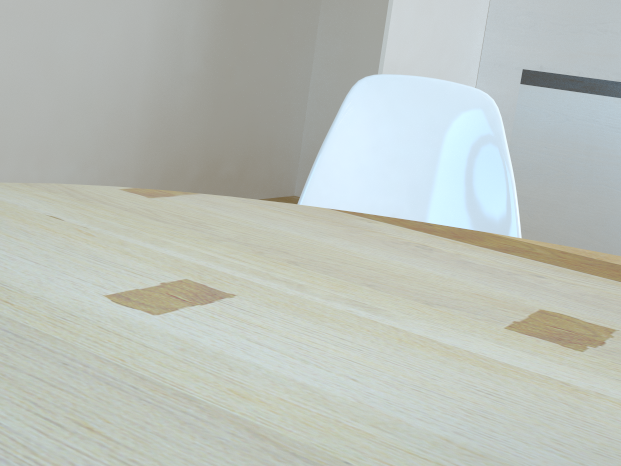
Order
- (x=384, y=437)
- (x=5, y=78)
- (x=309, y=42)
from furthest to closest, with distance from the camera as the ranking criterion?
1. (x=309, y=42)
2. (x=5, y=78)
3. (x=384, y=437)

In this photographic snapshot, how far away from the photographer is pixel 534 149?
234 cm

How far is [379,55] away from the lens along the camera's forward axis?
5.25 m

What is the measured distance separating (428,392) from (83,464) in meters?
0.22

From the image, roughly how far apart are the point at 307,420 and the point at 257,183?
4.87 m

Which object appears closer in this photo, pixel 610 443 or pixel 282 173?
pixel 610 443

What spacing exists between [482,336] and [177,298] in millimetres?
226

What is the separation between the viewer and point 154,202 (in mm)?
989

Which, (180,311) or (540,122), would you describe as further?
(540,122)

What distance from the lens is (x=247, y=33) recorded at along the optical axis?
4897mm

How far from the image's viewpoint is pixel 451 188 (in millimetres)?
1547

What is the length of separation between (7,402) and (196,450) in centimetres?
10

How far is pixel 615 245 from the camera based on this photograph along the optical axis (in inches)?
88.7

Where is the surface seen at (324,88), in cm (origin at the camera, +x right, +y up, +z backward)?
(9, 90, -548)

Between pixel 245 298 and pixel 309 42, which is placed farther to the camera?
pixel 309 42

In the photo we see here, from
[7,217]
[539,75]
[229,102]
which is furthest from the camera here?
[229,102]

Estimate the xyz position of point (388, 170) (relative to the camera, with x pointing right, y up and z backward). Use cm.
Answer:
(14, 11, -155)

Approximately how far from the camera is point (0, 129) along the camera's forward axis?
3.68m

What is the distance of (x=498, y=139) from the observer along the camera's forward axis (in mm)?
1533

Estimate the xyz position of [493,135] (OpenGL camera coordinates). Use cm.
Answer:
(32, 17, -154)

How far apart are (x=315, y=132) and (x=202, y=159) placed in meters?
0.98

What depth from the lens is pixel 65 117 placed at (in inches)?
156

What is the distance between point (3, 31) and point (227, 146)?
65.0 inches
